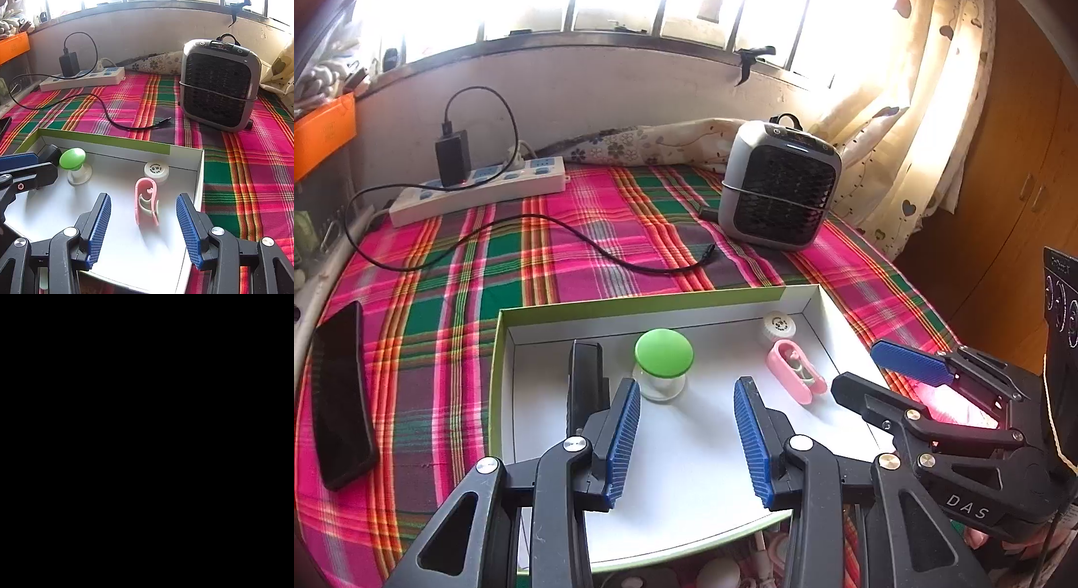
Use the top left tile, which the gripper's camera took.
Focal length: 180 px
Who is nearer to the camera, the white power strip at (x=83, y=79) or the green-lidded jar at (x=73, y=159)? The green-lidded jar, by the look of it.
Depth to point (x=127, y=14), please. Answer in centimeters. The depth is 39.9 cm.
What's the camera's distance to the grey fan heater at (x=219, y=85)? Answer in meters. It's 0.218 m away.
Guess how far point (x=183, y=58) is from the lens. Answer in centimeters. Roughly 23.0 cm from the viewpoint.
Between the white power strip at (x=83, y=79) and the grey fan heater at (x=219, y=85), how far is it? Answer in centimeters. It's about 34.1 cm.
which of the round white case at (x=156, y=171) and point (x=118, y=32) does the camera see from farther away That would be point (x=118, y=32).
